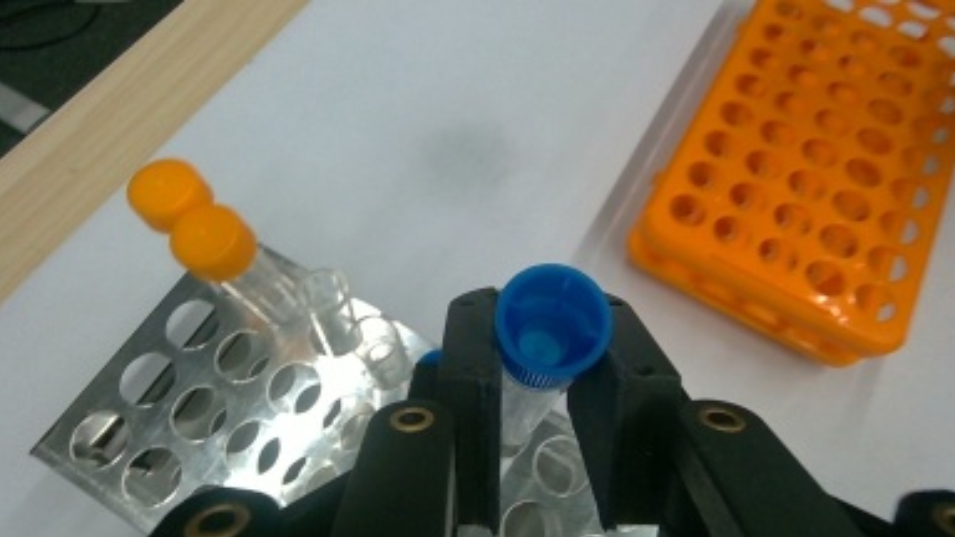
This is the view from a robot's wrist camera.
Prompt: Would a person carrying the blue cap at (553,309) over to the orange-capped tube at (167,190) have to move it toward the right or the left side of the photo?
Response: Left

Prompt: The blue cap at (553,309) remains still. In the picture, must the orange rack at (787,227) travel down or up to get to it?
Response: Down

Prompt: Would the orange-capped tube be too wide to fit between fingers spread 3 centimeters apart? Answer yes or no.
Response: No

